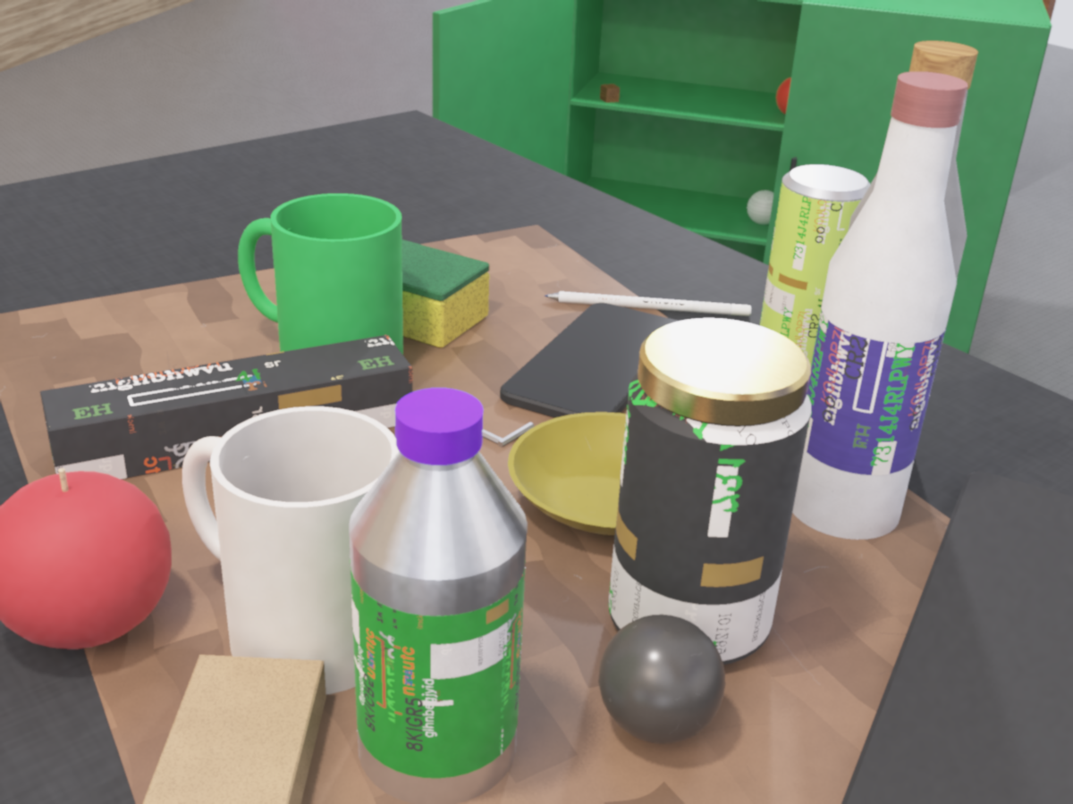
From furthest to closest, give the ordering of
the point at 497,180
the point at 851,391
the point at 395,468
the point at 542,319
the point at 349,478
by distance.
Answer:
the point at 497,180
the point at 542,319
the point at 851,391
the point at 349,478
the point at 395,468

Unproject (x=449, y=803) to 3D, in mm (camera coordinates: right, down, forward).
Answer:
(-34, 155, 461)

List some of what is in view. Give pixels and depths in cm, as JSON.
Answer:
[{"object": "ball", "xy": [662, 679], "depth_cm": 46.5}, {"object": "bottle", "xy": [882, 323], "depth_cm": 56.3}]

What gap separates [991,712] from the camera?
502mm

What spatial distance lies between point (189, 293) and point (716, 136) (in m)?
1.801

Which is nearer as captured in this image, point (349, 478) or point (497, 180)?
point (349, 478)

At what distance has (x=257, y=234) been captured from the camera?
0.739 metres

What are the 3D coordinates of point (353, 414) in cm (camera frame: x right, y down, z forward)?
(-7.9, 0.5, 52.1)

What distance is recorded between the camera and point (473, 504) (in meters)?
0.411

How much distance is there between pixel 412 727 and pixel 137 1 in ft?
15.267

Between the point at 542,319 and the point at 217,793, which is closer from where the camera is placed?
the point at 217,793

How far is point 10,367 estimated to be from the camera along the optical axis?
2.429 ft

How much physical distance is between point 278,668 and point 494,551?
13.2 centimetres

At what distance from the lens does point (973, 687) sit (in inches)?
20.27

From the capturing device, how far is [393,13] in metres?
4.872

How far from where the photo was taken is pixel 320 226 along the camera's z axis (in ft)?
2.454

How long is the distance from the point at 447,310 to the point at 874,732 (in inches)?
15.68

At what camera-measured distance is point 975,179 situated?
83.79 inches
